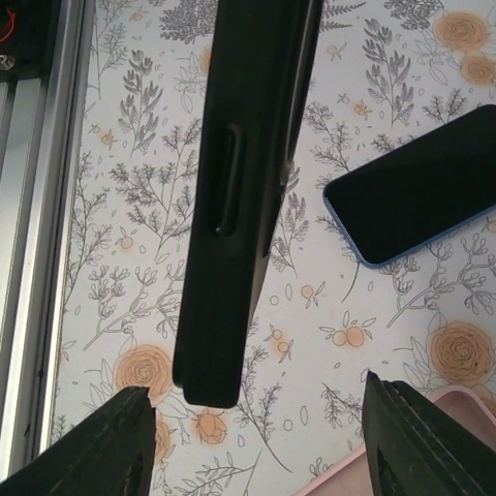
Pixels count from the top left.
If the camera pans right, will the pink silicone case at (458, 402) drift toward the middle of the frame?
yes

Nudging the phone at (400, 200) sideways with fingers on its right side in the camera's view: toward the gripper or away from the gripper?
toward the gripper

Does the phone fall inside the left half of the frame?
no

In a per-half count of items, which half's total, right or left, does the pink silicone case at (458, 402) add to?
right

